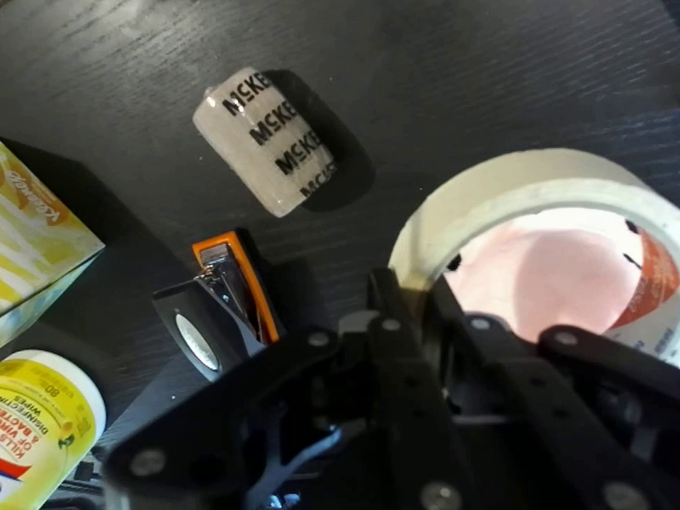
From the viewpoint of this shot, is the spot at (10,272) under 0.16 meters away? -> No
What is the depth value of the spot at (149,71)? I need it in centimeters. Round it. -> 33
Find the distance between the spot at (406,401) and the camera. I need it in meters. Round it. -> 0.09
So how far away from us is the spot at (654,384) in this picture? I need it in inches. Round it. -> 4
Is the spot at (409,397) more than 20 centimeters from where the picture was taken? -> No
